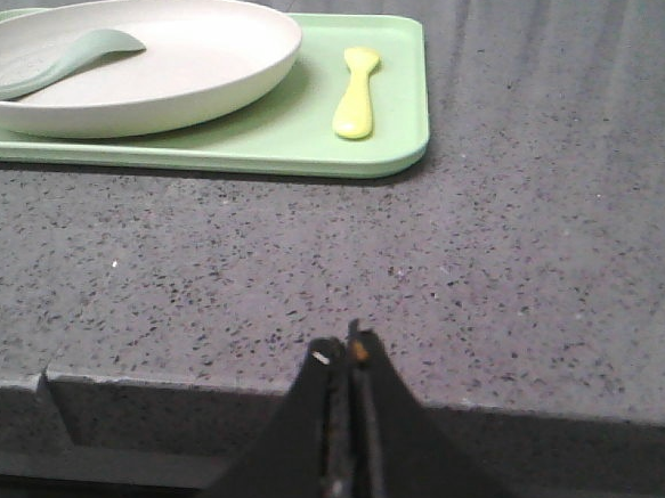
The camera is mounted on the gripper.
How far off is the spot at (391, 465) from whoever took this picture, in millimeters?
71 mm
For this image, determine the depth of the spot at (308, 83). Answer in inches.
15.2 in
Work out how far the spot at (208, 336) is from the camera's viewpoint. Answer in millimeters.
197 mm
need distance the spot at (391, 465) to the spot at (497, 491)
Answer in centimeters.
1.3 cm
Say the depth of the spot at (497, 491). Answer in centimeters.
6.5 cm
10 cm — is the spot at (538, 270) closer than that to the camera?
no
